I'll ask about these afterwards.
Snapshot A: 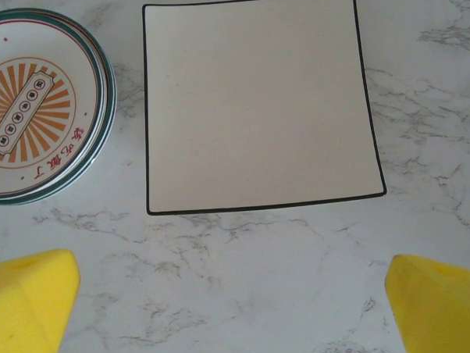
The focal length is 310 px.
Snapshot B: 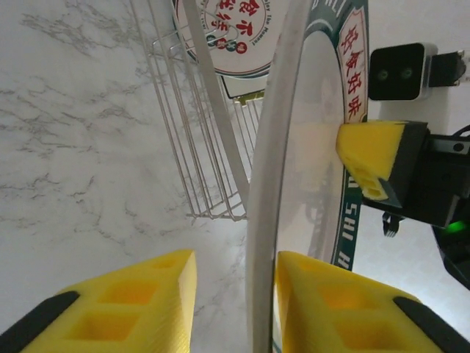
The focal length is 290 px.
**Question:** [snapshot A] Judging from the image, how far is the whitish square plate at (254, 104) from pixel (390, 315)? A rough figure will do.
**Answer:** 235 millimeters

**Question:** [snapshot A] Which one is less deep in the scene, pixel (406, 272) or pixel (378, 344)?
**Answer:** pixel (406, 272)

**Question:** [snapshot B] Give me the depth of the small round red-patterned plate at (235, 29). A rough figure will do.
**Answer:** 405 millimeters

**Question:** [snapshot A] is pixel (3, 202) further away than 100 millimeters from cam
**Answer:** yes

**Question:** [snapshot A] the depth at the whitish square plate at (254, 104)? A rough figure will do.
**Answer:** 311 millimeters

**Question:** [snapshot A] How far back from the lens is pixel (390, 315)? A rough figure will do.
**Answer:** 277 millimeters

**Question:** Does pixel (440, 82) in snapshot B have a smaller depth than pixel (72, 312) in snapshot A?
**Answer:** yes

